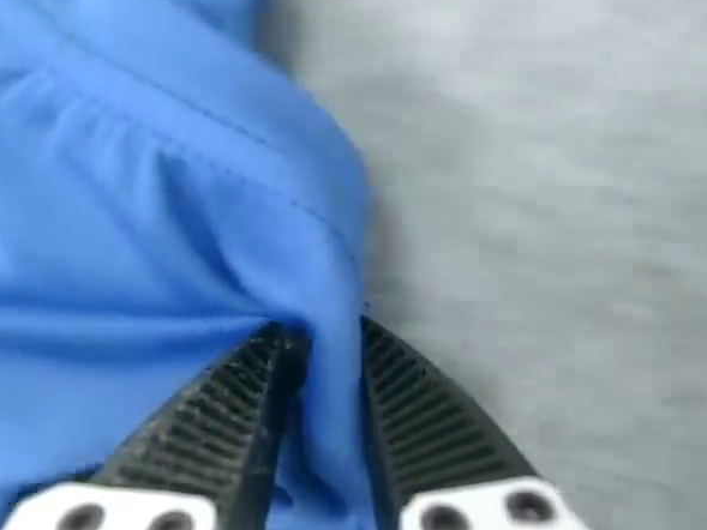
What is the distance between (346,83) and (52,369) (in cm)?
10.4

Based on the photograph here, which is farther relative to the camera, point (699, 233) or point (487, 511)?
point (699, 233)

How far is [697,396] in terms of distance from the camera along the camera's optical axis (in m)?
0.152

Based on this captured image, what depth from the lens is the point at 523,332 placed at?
0.150 metres

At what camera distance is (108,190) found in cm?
13.3

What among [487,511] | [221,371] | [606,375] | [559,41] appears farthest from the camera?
[606,375]

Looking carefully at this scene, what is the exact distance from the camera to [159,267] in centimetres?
13.5

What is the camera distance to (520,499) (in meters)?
0.079

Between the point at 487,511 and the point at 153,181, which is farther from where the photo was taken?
the point at 153,181

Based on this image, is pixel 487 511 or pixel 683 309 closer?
pixel 487 511

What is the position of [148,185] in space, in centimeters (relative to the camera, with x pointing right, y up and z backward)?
(-4.9, 1.9, -13.1)

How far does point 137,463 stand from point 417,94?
101mm

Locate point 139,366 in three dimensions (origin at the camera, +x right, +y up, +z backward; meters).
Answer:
(-0.054, -0.026, -0.139)

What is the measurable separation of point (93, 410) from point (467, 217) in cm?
10.7

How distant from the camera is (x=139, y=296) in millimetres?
138

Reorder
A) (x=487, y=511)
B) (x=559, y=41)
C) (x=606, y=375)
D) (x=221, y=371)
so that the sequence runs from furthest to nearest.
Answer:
1. (x=606, y=375)
2. (x=559, y=41)
3. (x=221, y=371)
4. (x=487, y=511)

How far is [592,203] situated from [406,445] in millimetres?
84

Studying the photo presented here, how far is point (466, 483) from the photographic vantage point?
0.270 ft

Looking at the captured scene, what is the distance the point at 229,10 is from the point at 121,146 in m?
0.041

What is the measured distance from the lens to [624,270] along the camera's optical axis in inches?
5.65

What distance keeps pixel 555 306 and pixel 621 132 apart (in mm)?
47

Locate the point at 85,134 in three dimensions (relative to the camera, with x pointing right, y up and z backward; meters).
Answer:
(-0.064, 0.031, -0.132)

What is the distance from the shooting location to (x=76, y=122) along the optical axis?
0.431 ft
